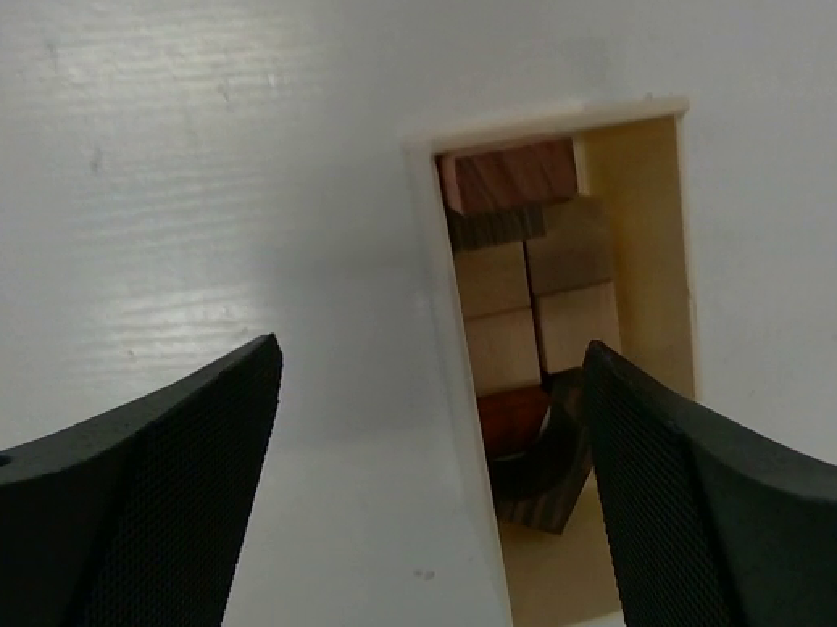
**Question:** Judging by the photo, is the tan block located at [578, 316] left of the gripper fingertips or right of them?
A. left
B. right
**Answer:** B.

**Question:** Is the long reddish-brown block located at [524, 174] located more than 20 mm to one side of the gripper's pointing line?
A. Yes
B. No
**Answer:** A.

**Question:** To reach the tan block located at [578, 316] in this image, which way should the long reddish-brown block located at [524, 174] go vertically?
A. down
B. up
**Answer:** A.

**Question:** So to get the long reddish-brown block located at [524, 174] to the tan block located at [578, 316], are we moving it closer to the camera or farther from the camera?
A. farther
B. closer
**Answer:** A.

